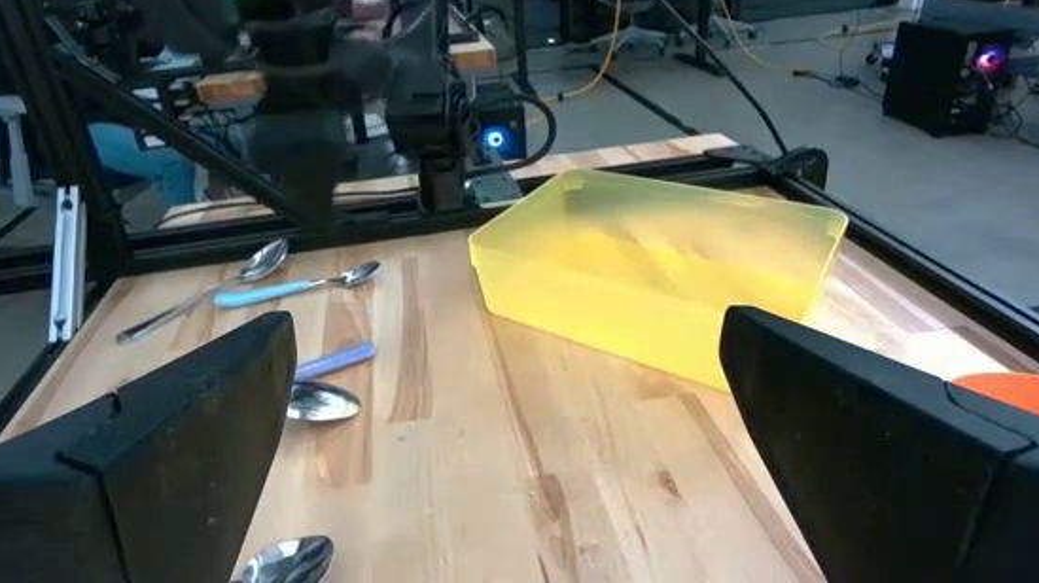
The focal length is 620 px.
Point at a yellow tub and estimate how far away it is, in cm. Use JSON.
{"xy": [616, 262], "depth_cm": 58.4}
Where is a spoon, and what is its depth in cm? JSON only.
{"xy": [267, 260], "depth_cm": 62.3}
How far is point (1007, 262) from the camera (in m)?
2.00
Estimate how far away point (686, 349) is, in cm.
41.9
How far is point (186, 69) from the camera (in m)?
1.69
